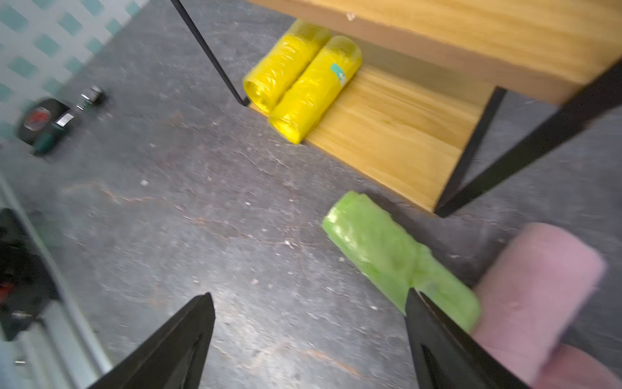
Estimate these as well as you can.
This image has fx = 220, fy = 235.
finger-to-lime green plastic roll near x=398, y=264 gap (millimetres): 124
gripper approach offset of the pink roll near x=536, y=287 (millimetres): 60
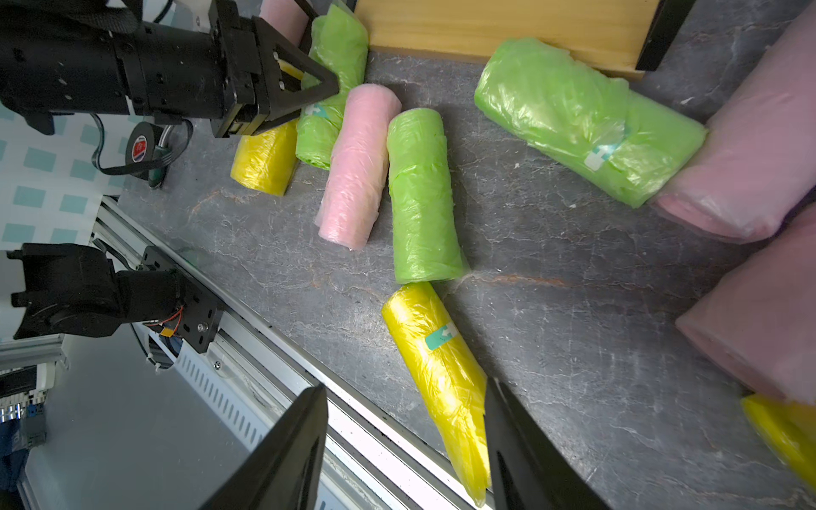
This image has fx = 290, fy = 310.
finger-to-lime green plastic roll near x=338, y=50 gap (millimetres): 303
gripper approach offset of the yellow roll near x=446, y=370 (millimetres): 85
